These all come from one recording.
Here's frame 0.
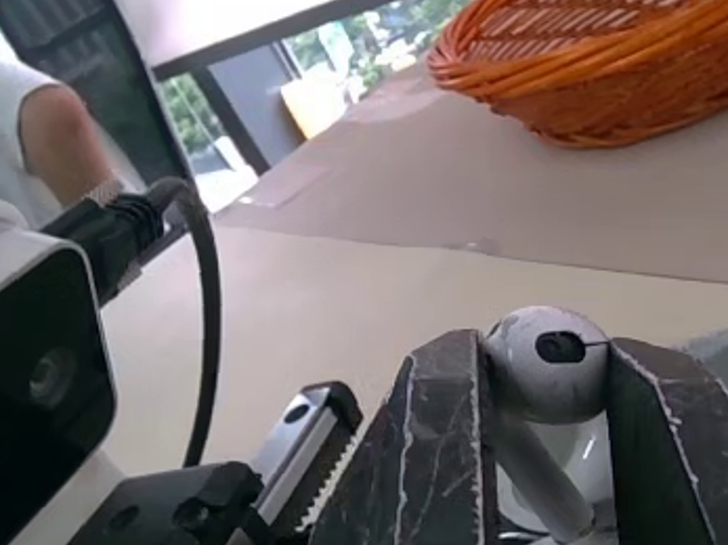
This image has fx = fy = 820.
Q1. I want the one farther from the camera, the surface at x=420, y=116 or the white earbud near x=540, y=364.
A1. surface at x=420, y=116

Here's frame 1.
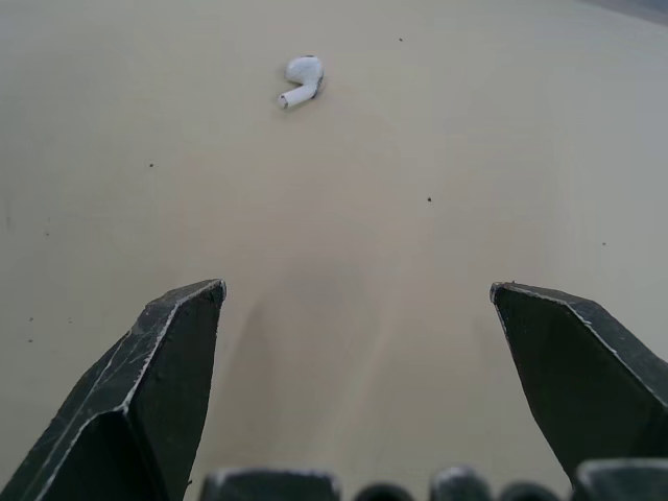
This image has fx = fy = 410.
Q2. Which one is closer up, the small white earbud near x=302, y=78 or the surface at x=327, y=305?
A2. surface at x=327, y=305

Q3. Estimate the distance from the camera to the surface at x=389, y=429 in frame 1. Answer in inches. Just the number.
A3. 4.3

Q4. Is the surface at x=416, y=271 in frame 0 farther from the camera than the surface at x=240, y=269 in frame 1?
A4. Yes.

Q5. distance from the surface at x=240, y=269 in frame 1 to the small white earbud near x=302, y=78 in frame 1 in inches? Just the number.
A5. 3.8

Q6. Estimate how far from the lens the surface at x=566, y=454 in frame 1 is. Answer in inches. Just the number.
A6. 2.9

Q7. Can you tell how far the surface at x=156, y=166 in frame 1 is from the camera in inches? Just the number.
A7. 5.6

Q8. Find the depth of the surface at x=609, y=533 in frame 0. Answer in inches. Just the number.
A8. 4.1

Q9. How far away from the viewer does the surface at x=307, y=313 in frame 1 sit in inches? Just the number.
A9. 4.9

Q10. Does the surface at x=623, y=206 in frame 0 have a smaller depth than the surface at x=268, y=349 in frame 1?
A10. No.

